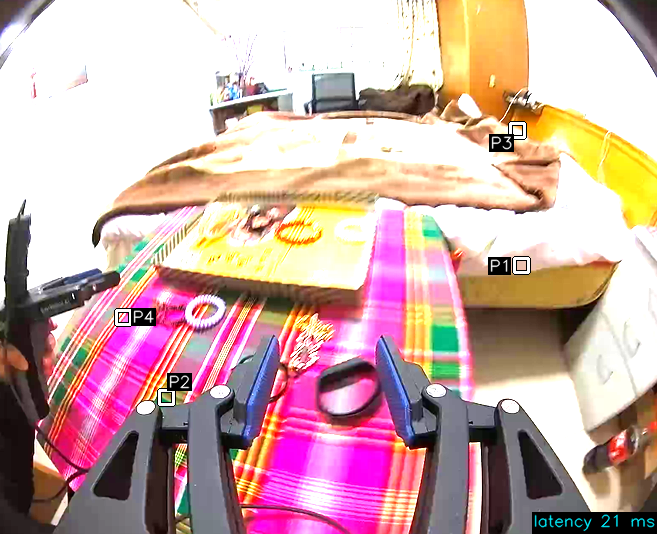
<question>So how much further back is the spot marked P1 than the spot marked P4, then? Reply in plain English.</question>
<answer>That's about 21.6 cm.</answer>
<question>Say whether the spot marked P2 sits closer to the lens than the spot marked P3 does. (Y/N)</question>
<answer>Y</answer>
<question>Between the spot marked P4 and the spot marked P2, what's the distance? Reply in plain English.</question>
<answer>I'd say 17.5 cm.</answer>
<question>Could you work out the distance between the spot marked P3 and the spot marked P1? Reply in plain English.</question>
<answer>roughly 125.0 cm</answer>
